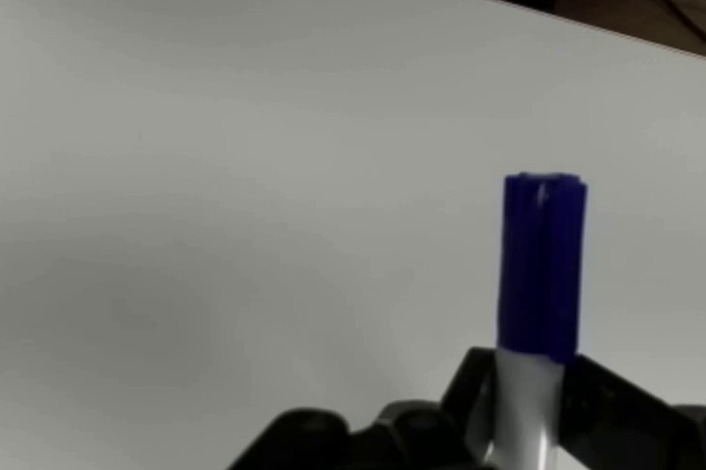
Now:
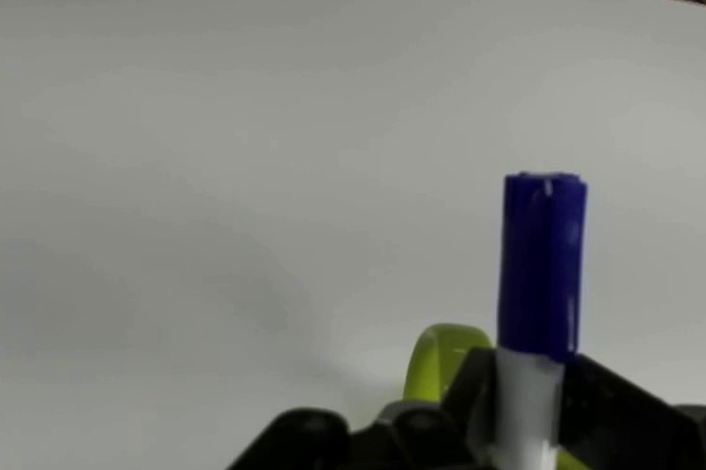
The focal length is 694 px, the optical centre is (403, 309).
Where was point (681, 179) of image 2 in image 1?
out of view
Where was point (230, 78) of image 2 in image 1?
[387, 152]
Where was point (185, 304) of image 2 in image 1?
[323, 359]
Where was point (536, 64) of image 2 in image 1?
[681, 159]
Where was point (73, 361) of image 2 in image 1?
[229, 395]
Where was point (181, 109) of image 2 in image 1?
[341, 178]
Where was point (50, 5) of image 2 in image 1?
[243, 72]
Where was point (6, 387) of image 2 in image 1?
[176, 409]
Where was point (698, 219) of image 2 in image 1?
out of view
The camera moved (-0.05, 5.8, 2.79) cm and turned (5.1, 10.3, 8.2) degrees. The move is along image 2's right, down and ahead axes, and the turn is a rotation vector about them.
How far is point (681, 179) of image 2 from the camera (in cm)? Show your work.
In image 1: out of view, so can't triangulate
Depth ≈ 31.3 cm
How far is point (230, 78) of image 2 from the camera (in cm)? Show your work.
In image 1: (387, 152)
Lens distortion: small
With the camera's turn undone = (387, 152) rotated by (-5.1, -10.3, -8.2) degrees = (244, 226)
Shift in y = 226 - 78 = 148 px
Pixels from centre = 226 - 309 = -83 px
Depth = (focal length × move down - pixels from centre × move ahead) / shift = (694 × 5.8 - (-83) × 2.79) / 148 = (4025.2 - (-231.57)) / 148 = 4256.77 / 148 = 28.8 cm
